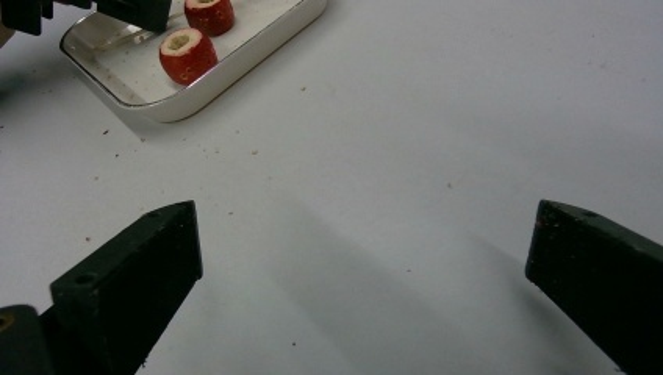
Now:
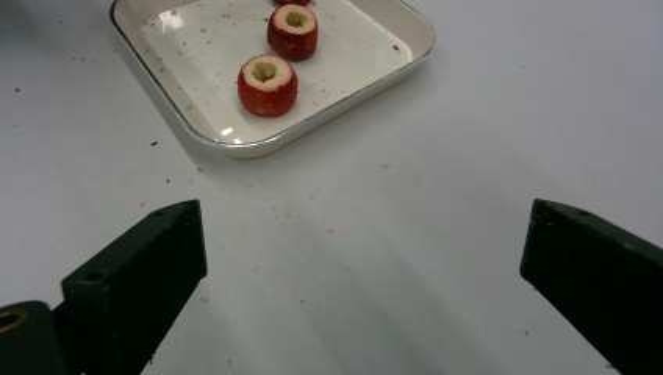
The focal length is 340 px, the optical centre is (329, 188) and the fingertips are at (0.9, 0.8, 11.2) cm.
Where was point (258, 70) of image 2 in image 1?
[173, 44]
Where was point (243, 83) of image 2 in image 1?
[161, 56]
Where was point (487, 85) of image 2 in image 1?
out of view
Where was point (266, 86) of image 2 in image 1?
[179, 51]
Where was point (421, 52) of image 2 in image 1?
out of view
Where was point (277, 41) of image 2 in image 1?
[194, 21]
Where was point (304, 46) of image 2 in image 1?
[217, 17]
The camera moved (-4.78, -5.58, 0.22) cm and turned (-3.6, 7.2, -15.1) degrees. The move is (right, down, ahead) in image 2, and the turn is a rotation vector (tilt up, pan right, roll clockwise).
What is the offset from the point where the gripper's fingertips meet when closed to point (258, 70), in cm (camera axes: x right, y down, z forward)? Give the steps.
In image 1: (173, 44)
Lens distortion: small
Without the rotation = (173, 44) rotated by (3.6, -7.2, 15.1) degrees = (163, -37)
Shift in y = -37 - 70 = -107 px
Pixels from centre = -37 - 188 = -225 px
Depth = (focal length * move down - pixels from centre * move ahead) / shift = (340 * (-5.58) - (-225) * 0.22) / (-107) = (-1897.2 - (-49.5)) / (-107) = -1847.7 / (-107) = 17.3 cm
Right of the camera = (x - centre x) * depth / focal length = (258 - 329) * 17.3 / 340 = -3.6 cm
Down from the camera = (y - centre y) * depth / focal length = (70 - 188) * 17.3 / 340 = -6.0 cm
Offset = (right, down, depth) - fingertips = (-3.6, -6.0, 17.3) - (0.9, 0.8, 11.2) = (-4.5, -6.8, 6.1) cm
Between the fingers? no
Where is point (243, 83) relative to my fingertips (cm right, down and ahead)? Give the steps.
In image 1: (161, 56)
Lens distortion: small
Without the rotation = (161, 56) rotated by (3.6, -7.2, 15.1) degrees = (147, -29)
Shift in y = -29 - 83 = -112 px
Pixels from centre = -29 - 188 = -217 px
Depth = (focal length * move down - pixels from centre * move ahead) / shift = (340 * (-5.58) - (-217) * 0.22) / (-112) = (-1897.2 - (-47.74)) / (-112) = -1849.46 / (-112) = 16.5 cm
Right of the camera = (x - centre x) * depth / focal length = (243 - 329) * 16.5 / 340 = -4.2 cm
Down from the camera = (y - centre y) * depth / focal length = (83 - 188) * 16.5 / 340 = -5.1 cm
Offset = (right, down, depth) - fingertips = (-4.2, -5.1, 16.5) - (0.9, 0.8, 11.2) = (-5.1, -5.9, 5.3) cm
Between the fingers? no
